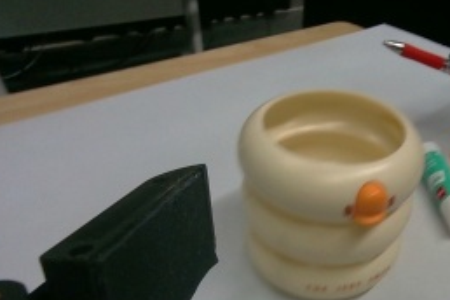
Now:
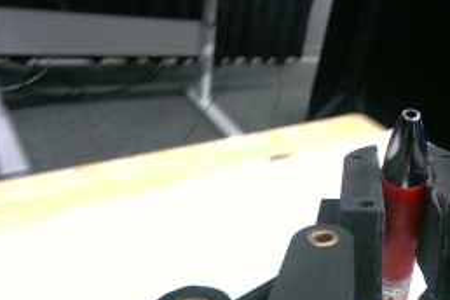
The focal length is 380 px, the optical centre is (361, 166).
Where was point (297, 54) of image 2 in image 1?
[284, 7]
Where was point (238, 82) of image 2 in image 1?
[229, 39]
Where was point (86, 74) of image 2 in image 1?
[81, 53]
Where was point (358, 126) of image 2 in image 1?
[341, 28]
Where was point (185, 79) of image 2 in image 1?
[179, 45]
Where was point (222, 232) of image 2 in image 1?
[214, 109]
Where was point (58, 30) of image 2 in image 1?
[41, 7]
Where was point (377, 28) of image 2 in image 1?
out of view
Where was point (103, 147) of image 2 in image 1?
hidden
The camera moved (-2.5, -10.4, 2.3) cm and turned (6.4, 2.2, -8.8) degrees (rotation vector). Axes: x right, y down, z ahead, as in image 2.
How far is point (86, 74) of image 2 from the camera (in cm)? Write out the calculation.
Match in image 1: (81, 53)
Lens distortion: small
With the camera's turn undone = (81, 53) rotated by (-6.4, -2.2, 8.8) degrees = (85, 53)
Shift in y = 53 − 74 = -21 px
Pixels from centre = 53 − 166 = -113 px
Depth = (focal length × move down − pixels from centre × move ahead) ÷ shift = (380 × (-10.4) − (-113) × 2.3) ÷ (-21) = (-3952 − (-259.9)) ÷ (-21) = -3692.1 ÷ (-21) = 175.8 cm
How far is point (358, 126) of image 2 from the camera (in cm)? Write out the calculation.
Match in image 1: (341, 28)
Lens distortion: small
With the camera's turn undone = (341, 28) rotated by (-6.4, -2.2, 8.8) degrees = (345, 72)
Shift in y = 72 − 126 = -54 px
Pixels from centre = 72 − 166 = -94 px
Depth = (focal length × move down − pixels from centre × move ahead) ÷ shift = (380 × (-10.4) − (-94) × 2.3) ÷ (-54) = (-3952 − (-216.2)) ÷ (-54) = -3735.8 ÷ (-54) = 69.2 cm
